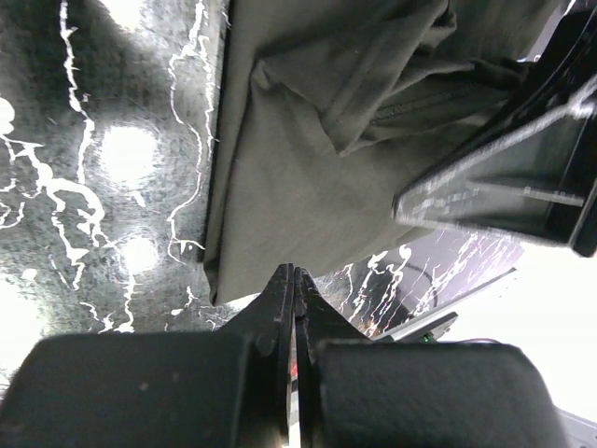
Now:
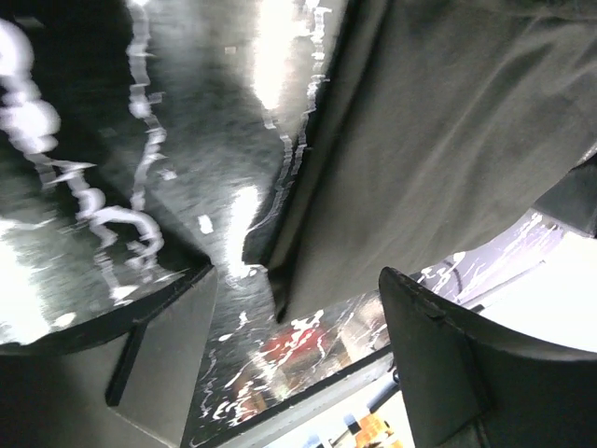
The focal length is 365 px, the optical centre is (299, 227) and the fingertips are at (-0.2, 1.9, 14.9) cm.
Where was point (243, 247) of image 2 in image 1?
[175, 223]
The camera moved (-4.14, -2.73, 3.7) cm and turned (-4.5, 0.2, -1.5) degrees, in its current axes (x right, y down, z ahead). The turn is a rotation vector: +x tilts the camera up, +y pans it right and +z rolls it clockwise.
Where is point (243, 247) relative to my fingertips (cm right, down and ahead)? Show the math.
Same point in image 1: (175, 223)
Lens distortion: small
Corrected for the turn = (175, 223) rotated by (4.5, -0.2, 1.5) degrees = (174, 191)
Parallax in x = 174 - 243 = -69 px
Pixels from centre = 174 - 299 = -125 px
Depth = (focal length · move right - pixels from centre · move ahead) / parallax = (365 · (-4.14) - (-125) · 3.7) / (-69) = (-1511.1 - (-462.5)) / (-69) = -1048.6 / (-69) = 15.2 cm
Right of the camera = (x - centre x) · depth / focal length = (243 - 299) · 15.2 / 365 = -2.3 cm
Down from the camera = (y - centre y) · depth / focal length = (247 - 227) · 15.2 / 365 = 0.8 cm
Offset = (right, down, depth) - fingertips = (-2.3, 0.8, 15.2) - (-0.2, 1.9, 14.9) = (-2.1, -1.1, 0.3) cm
Between the fingers? maybe
